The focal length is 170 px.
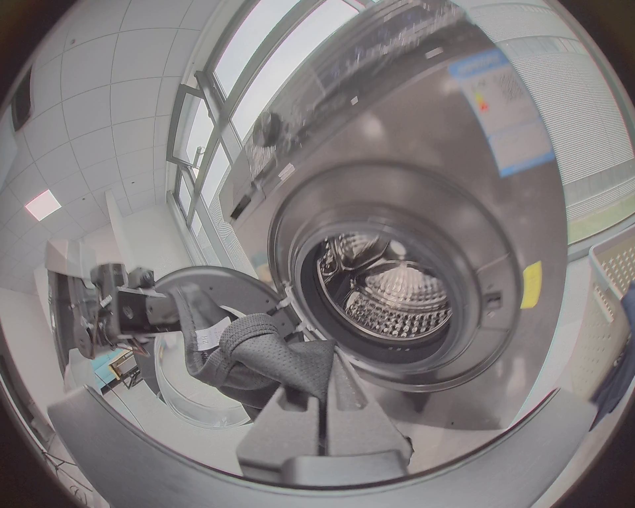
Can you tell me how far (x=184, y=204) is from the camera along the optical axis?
294.1 cm

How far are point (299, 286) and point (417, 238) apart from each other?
25.2 centimetres

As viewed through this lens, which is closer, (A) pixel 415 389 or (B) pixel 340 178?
(B) pixel 340 178

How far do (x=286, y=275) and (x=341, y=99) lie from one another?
0.334 metres

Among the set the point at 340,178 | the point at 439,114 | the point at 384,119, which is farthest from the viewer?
the point at 340,178

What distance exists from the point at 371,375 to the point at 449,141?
0.457 m

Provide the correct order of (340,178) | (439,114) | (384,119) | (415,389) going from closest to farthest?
(439,114) < (384,119) < (340,178) < (415,389)

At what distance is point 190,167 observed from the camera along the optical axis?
2188mm

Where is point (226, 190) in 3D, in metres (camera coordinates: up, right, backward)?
(0.154, -0.222, -0.371)

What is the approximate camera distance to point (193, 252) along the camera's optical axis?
10.078 feet

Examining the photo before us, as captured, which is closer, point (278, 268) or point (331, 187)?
point (331, 187)

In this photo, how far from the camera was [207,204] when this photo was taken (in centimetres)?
228.9

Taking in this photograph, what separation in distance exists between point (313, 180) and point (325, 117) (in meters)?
0.083

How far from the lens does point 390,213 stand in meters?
0.190

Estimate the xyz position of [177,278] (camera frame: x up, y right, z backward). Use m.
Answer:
(-0.052, -0.301, -0.302)

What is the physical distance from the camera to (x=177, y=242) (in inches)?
118.39

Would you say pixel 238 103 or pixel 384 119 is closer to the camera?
pixel 384 119

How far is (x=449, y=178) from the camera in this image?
13.1 cm

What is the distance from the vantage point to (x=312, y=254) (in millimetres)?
329

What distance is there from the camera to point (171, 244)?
291.3 centimetres

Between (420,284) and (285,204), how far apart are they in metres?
0.466

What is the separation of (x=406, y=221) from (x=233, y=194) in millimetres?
348

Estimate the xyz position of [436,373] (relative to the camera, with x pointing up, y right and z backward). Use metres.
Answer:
(-0.218, 0.214, -0.235)
